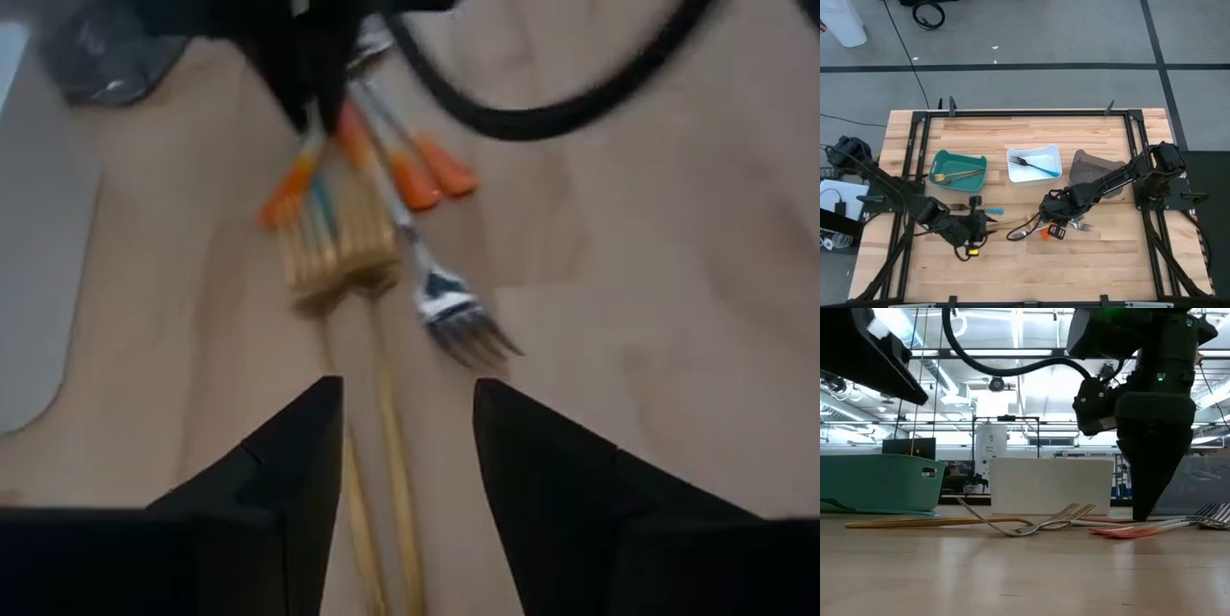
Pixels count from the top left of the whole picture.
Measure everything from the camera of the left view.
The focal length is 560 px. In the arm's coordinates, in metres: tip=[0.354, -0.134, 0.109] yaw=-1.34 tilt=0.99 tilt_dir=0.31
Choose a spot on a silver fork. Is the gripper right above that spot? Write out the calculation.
Silver fork: at (459, 316)
Going straight down, the gripper lands at: (436, 546)
Error right in the picture ≈ 0.016 m
Error up in the picture ≈ 0.094 m
Picture right, in the arm's axes = (cos(yaw), sin(yaw)) = (cos(-1.34), sin(-1.34)) = (0.229, -0.973)
Picture up, in the arm's axes = (-sin(yaw), cos(yaw)) = (0.973, 0.229)
Move = error right * picture right + error up * picture up = 0.016 * (0.229, -0.973) + 0.094 * (0.973, 0.229) = (0.095, 0.006) m
Target = tip + move = (0.354, -0.134) + (0.095, 0.006) = (0.449, -0.128) m
Length of the move = sqrt(0.095^2 + 0.006^2) = 0.095 m
Lined up (within 0.02 m)? 0.095 >= 0.02, so no
